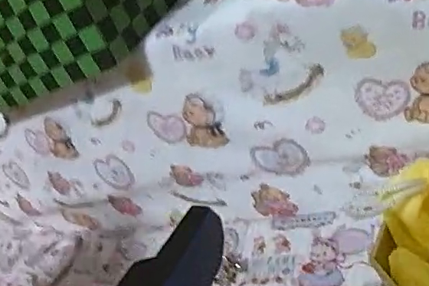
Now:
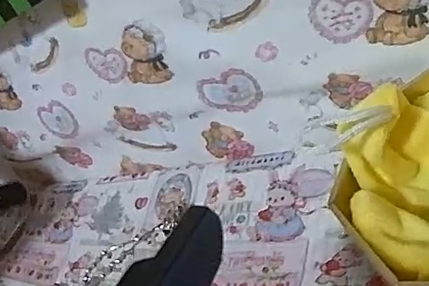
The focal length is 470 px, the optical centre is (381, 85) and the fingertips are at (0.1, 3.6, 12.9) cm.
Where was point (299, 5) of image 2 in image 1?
[346, 87]
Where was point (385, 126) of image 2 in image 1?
[421, 194]
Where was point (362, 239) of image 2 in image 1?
out of view
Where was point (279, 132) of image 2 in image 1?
[322, 195]
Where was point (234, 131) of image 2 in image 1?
[281, 192]
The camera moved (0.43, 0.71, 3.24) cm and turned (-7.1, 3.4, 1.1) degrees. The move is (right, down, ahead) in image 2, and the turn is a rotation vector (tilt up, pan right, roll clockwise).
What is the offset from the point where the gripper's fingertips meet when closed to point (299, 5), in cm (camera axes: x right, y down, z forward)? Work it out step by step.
Match in image 1: (346, 87)
Lens distortion: small
With the camera's turn undone = (346, 87) rotated by (7.1, -3.4, -1.1) degrees = (317, 29)
Shift in y = 29 − 5 = 24 px
Pixels from centre = 29 − 85 = -56 px
Depth = (focal length × move down − pixels from centre × move ahead) / shift = (470 × 0.71 − (-56) × 3.24) / 24 = (333.7 − (-181.44)) / 24 = 515.14 / 24 = 21.5 cm
Right of the camera = (x − centre x) × depth / focal length = (299 − 381) × 21.5 / 470 = -3.8 cm
Down from the camera = (y − centre y) × depth / focal length = (5 − 85) × 21.5 / 470 = -3.7 cm
Offset = (right, down, depth) − fingertips = (-3.8, -3.7, 21.5) − (0.1, 3.6, 12.9) = (-3.9, -7.3, 8.6) cm
Is that point where the fingertips would close? no
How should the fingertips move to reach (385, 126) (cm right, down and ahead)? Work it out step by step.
Match in image 1: (421, 194)
Lens distortion: small
With the camera's turn undone = (421, 194) rotated by (7.1, -3.4, -1.1) degrees = (394, 133)
Shift in x = 394 − 385 = 9 px, too small to triangulate
Estimated depth ≈ 18.4 cm
Right of the camera = (x − centre x) × depth / focal length = (385 − 381) × 18.4 / 470 = 0.2 cm
Down from the camera = (y − centre y) × depth / focal length = (126 − 85) × 18.4 / 470 = 1.6 cm
Offset = (right, down, depth) − fingertips = (0.2, 1.6, 18.4) − (0.1, 3.6, 12.9) = (0.1, -2.0, 5.5) cm
Is that point where the fingertips would close? no
